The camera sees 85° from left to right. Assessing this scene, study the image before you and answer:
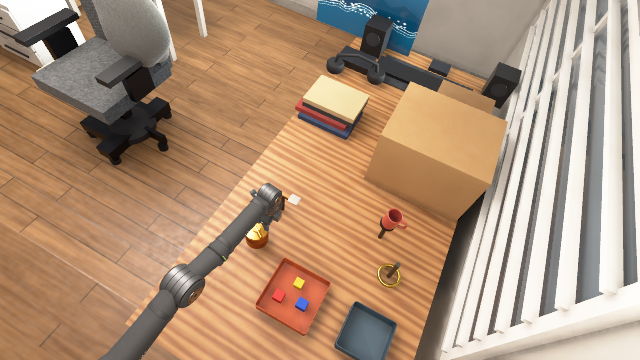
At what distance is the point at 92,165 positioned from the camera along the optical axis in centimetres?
246.5

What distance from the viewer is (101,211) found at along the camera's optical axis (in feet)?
7.490

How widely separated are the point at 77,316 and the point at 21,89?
1.994 metres

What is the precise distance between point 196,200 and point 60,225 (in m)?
0.827

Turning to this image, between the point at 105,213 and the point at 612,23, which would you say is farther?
the point at 105,213

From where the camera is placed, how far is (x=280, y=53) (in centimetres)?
337.1

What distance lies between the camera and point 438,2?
120.96 inches

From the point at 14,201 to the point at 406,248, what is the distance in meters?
2.472

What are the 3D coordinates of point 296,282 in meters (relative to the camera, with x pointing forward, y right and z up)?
(1.386, -0.093, -0.408)

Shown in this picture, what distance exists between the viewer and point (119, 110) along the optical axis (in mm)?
2070

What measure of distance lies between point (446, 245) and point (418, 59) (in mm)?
1338

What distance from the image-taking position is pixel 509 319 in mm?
932

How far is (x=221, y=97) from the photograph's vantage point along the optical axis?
116.72 inches

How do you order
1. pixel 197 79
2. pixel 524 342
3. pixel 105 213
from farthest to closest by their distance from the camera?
pixel 197 79
pixel 105 213
pixel 524 342

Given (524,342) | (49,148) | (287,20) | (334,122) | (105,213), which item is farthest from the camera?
(287,20)

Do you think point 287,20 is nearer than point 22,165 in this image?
No

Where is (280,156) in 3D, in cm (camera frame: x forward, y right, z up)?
(176.6, -20.0, 11.9)

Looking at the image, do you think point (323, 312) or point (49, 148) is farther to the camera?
point (49, 148)

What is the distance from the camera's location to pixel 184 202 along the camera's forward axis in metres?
2.384

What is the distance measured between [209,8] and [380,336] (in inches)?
142.20

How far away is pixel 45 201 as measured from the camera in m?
2.279

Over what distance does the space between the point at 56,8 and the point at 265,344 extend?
304.8cm

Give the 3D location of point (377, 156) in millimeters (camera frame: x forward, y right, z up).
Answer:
(1570, 259, 106)
